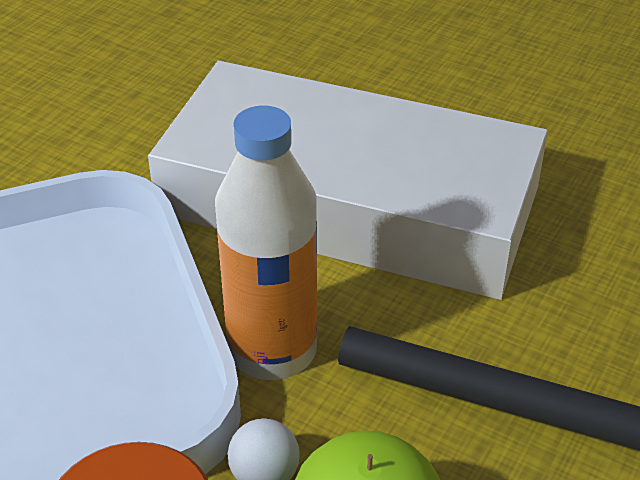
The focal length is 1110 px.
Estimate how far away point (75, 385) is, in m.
0.67
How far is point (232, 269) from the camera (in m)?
0.62
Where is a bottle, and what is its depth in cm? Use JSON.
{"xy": [268, 249], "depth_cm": 60.1}
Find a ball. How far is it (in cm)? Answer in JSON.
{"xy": [263, 451], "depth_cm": 59.5}
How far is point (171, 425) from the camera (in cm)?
65.0
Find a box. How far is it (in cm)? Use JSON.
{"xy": [370, 174], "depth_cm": 73.4}
